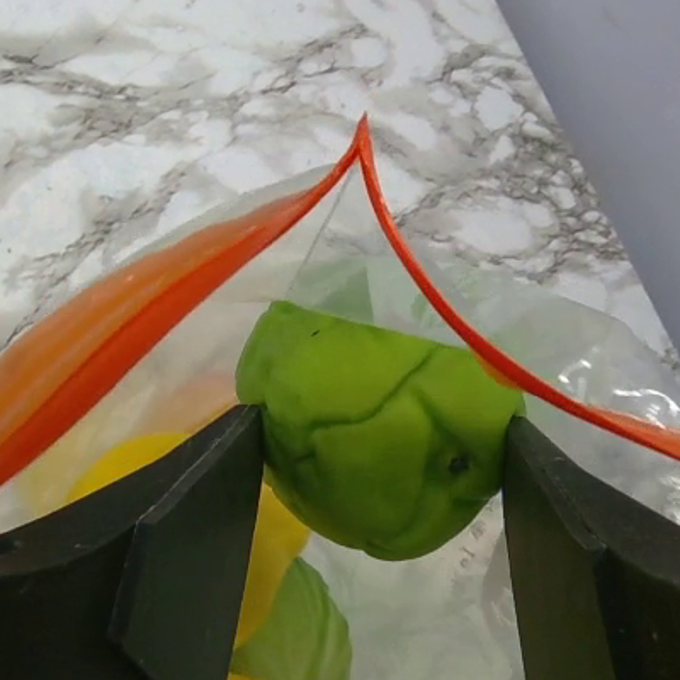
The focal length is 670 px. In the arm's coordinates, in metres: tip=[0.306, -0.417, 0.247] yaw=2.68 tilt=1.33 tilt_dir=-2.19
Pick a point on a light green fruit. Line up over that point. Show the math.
Light green fruit: pixel (388, 422)
Where the gripper would land: (377, 433)
Offset right in the image: about -0.009 m
Offset up in the image: about -0.004 m
Image right, in the arm's axes = (cos(yaw), sin(yaw)) = (cos(2.68), sin(2.68)) = (-0.895, 0.445)
Image up, in the arm's axes = (-sin(yaw), cos(yaw)) = (-0.445, -0.895)
Move = offset right * image right + offset up * image up = -0.009 * (-0.895, 0.445) + (-0.004) * (-0.445, -0.895) = (0.010, 0.000) m
Goal = tip + move = (0.306, -0.417) + (0.010, 0.000) = (0.316, -0.417) m
Length of the move = sqrt(0.010^2 + 0.000^2) = 0.010 m
Lined up before moving (within 0.02 m)? 0.010 < 0.02, so yes
